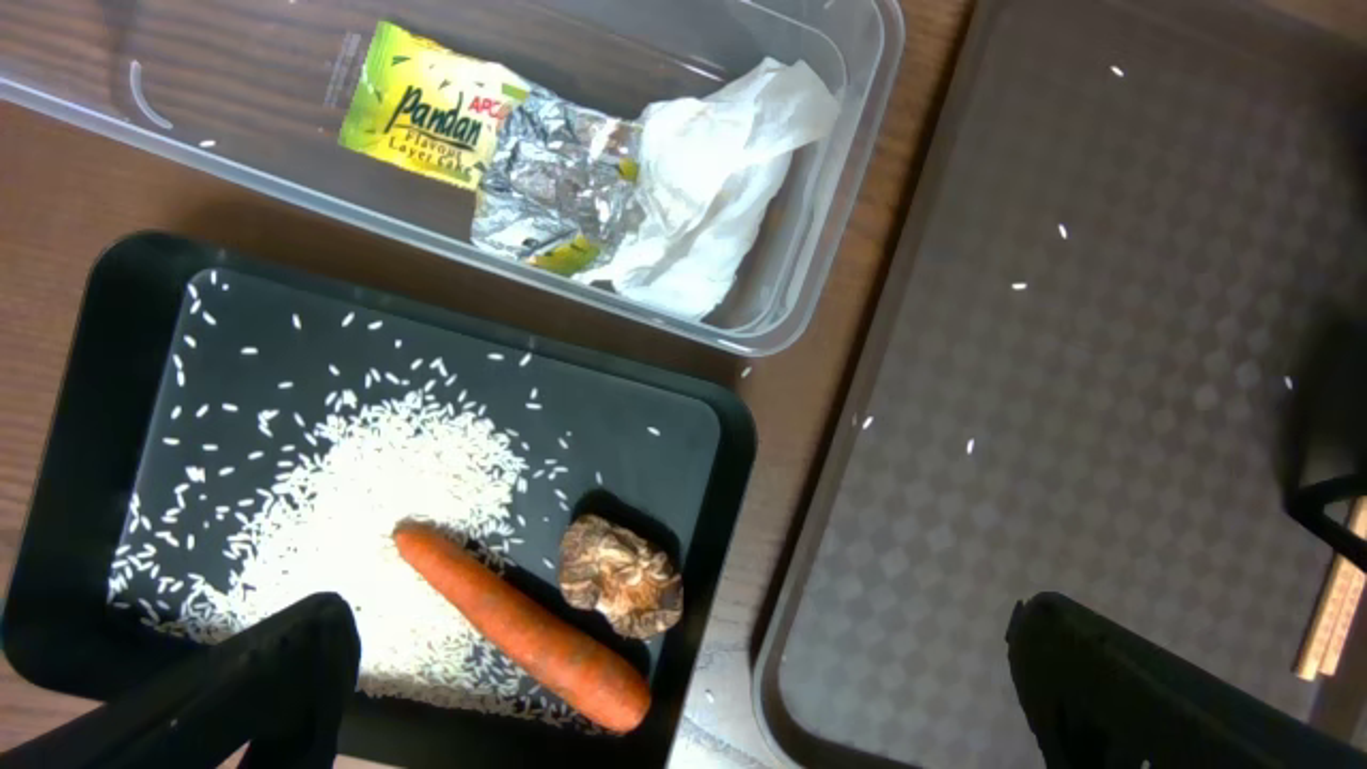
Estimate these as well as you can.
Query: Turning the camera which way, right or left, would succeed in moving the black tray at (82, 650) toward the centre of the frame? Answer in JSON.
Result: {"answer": "left"}
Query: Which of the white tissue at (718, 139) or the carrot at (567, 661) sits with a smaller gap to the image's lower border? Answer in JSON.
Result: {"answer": "the carrot"}
